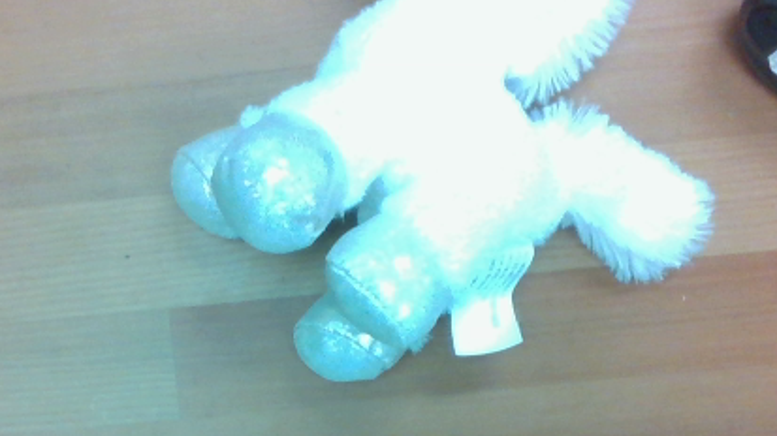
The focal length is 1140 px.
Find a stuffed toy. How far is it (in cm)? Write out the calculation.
Position in the image: (456, 156)
Edges: (193, 217), (597, 110)
Span in the image = √((597 − 193)² + (217 − 110)²) = 418 px
True span ≈ 15.2 cm
Depth = focal length × true span / span in the image = 1140 × 15.2 / 418 = 41.5 cm
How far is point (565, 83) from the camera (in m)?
0.418
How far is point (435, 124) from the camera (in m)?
0.384
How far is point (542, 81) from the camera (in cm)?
41.1
